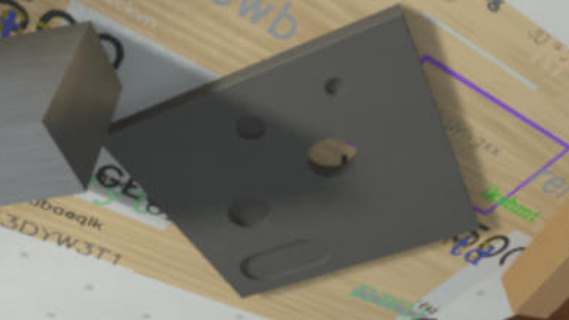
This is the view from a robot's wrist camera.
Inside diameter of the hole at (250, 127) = 0.7 in
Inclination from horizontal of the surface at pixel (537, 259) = 90 deg
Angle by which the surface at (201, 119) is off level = 0 deg
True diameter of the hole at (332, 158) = 1.3 in
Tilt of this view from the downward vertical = 41 deg
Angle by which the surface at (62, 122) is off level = 90 deg
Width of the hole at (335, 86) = 0.5 in
